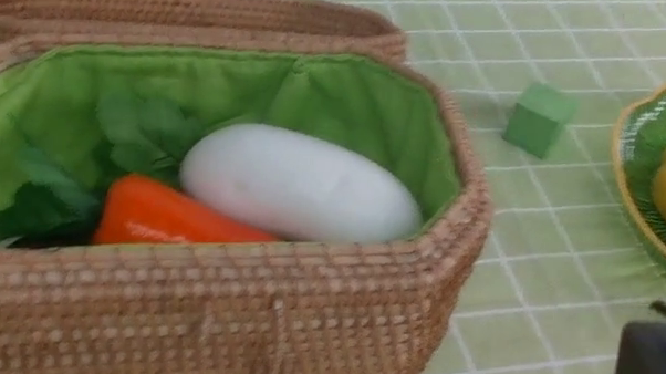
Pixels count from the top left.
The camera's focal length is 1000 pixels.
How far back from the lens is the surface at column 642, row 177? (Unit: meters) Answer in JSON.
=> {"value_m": 0.685}
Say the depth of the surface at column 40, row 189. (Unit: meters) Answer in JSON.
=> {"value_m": 0.494}
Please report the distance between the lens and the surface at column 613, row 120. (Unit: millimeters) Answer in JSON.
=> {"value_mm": 761}
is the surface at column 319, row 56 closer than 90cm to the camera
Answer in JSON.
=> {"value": true}
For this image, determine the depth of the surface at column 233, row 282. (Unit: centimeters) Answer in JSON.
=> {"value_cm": 39.9}
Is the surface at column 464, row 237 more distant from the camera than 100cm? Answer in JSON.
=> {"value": false}
